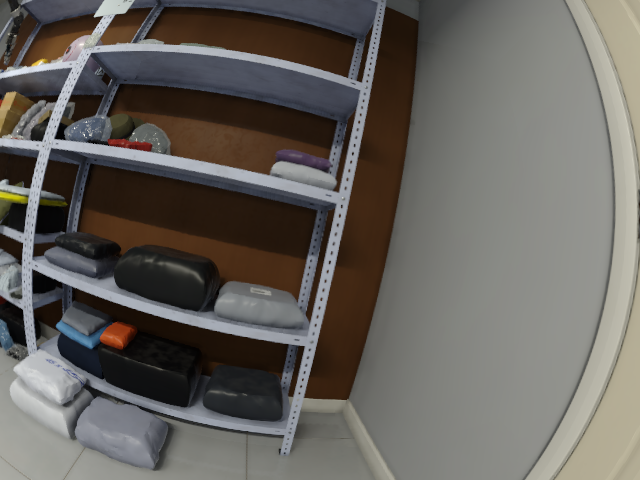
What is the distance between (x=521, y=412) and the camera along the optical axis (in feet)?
1.22

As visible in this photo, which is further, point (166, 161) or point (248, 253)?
point (248, 253)

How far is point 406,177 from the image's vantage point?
119.4 centimetres

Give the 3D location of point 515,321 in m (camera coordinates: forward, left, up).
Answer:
(0.484, -0.459, -0.192)

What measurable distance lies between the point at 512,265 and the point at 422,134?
790 mm

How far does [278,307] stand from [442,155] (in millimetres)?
828

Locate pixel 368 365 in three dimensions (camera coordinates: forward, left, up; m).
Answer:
(1.140, -0.229, -0.592)

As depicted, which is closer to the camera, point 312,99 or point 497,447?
point 497,447

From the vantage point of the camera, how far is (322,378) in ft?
3.91

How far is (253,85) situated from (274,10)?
55.7 cm

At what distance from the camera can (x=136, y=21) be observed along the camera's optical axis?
2.918 feet

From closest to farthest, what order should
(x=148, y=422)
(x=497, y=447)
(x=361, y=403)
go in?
(x=497, y=447)
(x=148, y=422)
(x=361, y=403)

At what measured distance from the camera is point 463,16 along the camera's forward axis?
784 millimetres

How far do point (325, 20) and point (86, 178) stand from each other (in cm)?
142.7

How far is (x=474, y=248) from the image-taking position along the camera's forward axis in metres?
0.69

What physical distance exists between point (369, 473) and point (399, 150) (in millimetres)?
1483

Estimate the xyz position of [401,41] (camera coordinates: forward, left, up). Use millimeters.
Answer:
(1216, -485, 1182)

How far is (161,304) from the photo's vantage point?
743 millimetres

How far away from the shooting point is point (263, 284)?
1118 mm

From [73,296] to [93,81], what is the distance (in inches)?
41.92

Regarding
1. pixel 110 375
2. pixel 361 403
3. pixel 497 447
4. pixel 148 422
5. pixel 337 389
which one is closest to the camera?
pixel 497 447

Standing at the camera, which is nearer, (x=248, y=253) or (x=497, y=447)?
(x=497, y=447)

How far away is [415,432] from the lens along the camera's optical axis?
67.9 cm
